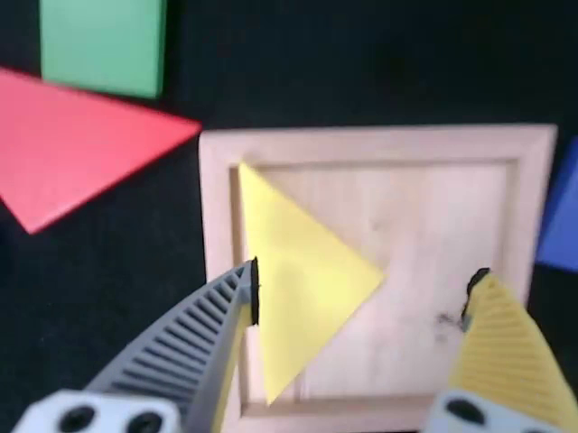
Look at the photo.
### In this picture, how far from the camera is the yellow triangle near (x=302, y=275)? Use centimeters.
14.7

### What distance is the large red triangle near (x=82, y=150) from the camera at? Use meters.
0.136

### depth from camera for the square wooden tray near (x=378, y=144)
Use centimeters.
13.8

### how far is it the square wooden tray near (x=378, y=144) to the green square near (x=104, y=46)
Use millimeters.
92

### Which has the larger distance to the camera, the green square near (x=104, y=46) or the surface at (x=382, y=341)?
surface at (x=382, y=341)

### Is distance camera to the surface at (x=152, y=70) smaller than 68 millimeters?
no

